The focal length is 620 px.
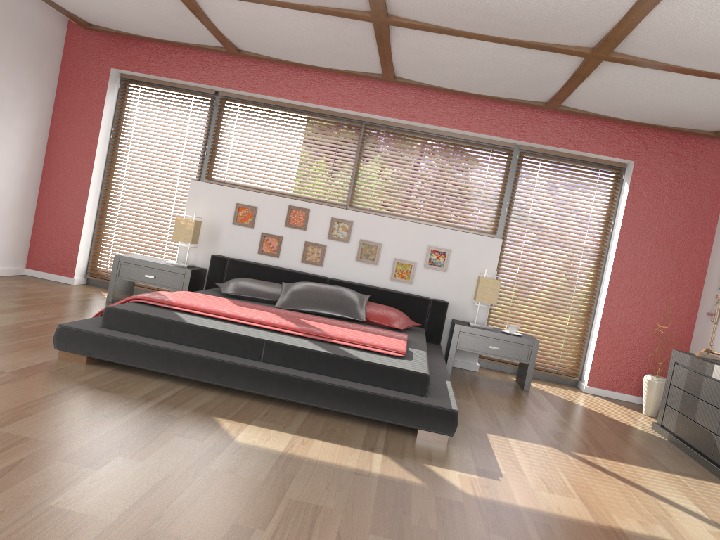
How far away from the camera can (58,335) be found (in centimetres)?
334

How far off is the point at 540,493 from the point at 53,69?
18.4 ft

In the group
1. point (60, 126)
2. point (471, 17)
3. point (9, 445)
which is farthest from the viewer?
point (60, 126)

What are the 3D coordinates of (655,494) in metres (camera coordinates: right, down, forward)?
(1.44, 1.10, 3.04)

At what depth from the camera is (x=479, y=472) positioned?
2.85 m

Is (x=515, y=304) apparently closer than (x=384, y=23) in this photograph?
No

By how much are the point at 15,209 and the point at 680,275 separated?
237 inches

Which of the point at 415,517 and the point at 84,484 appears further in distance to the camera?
the point at 415,517

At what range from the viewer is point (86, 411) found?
2650 mm

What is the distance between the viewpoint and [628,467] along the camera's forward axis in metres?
3.43

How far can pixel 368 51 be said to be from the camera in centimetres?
472

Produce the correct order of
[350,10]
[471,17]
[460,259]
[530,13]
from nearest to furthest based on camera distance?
[530,13] < [471,17] < [350,10] < [460,259]

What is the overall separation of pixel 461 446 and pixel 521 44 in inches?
98.8

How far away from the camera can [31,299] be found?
488 centimetres

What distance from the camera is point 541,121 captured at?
5571 mm

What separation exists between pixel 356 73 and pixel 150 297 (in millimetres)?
2750

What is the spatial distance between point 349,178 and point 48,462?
4.21 meters

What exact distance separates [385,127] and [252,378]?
11.0 ft

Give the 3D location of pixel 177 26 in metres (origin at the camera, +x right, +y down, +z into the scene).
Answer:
(-1.46, -1.94, 4.98)

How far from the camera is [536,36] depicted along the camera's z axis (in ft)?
12.4

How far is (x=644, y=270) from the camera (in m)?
5.52

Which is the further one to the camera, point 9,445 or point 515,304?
point 515,304

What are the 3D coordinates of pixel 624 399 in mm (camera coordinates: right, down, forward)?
(2349, 1154, 5547)
